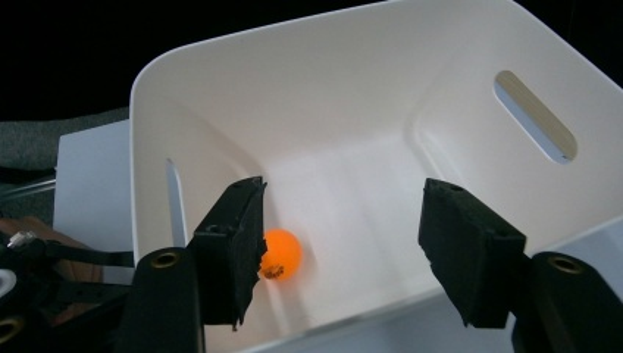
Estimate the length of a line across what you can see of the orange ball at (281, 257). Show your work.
Actual size ≈ 4.0 cm
Endpoints: (278, 280), (286, 230)
Apparent size = sqrt((286 - 278)^2 + (280 - 230)^2) = 51 px
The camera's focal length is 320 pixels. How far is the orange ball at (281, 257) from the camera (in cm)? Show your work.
Depth = focal length * actual size / apparent size = 320 * 4.0 / 51 = 25.1 cm
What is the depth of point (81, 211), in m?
0.305
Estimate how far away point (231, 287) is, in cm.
7.1
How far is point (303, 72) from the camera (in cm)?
24.6
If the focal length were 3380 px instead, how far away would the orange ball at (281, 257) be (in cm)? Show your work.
Depth = focal length * actual size / apparent size = 3380 * 4.0 / 51 = 265.1 cm
